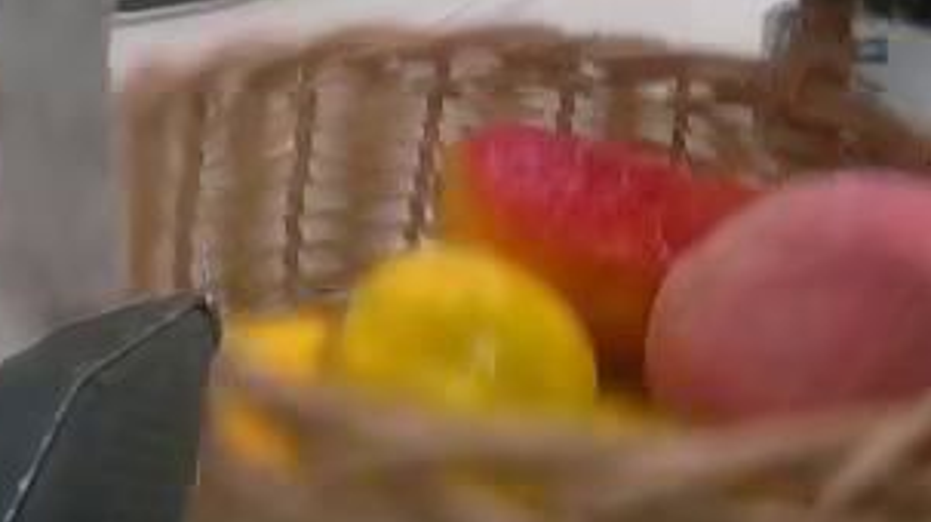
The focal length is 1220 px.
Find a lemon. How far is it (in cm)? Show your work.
Position in the image: (450, 330)
Endpoints: (349, 301), (593, 362)
Span in pixels = √((593 - 349)² + (362 - 301)²) = 252 px
Physical span ≈ 4.9 cm
Depth = focal length × physical span / span in pixels = 1220 × 4.9 / 252 = 23.7 cm
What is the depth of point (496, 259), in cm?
25.5
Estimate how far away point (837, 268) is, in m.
0.204
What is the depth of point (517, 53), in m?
0.304
